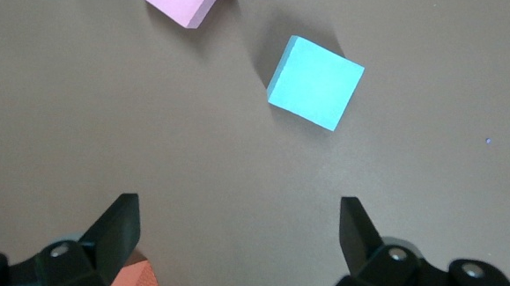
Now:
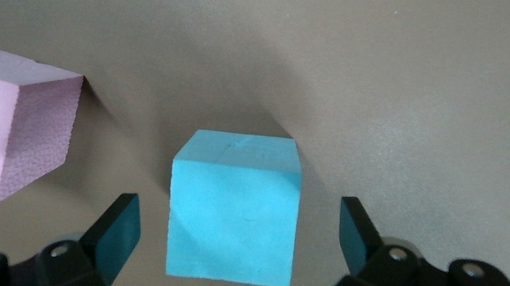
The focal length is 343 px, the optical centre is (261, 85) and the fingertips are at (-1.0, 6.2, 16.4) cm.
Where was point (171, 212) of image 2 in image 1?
[284, 67]
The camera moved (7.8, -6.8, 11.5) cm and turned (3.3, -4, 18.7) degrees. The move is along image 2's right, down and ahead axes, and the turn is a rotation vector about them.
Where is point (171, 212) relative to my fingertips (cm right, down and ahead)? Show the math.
Match in image 1: (284, 67)
Lens distortion: small
Without the rotation = (284, 67) rotated by (-3.3, 4, -18.7) degrees = (304, 76)
Parallax in y = 76 - 212 = -136 px
Pixels from centre = 76 - 85 = -9 px
Depth = (focal length * move down - pixels from centre * move ahead) / parallax = (343 * (-6.8) - (-9) * 11.5) / (-136) = (-2332.4 - (-103.5)) / (-136) = -2228.9 / (-136) = 16.4 cm
Right of the camera = (x - centre x) * depth / focal length = (171 - 261) * 16.4 / 343 = -4.3 cm
Down from the camera = (y - centre y) * depth / focal length = (212 - 85) * 16.4 / 343 = 6.1 cm
Offset = (right, down, depth) - fingertips = (-4.3, 6.1, 16.4) - (-1.0, 6.2, 16.4) = (-3.3, -0.1, 0.0) cm
Is that point where the fingertips would close? maybe
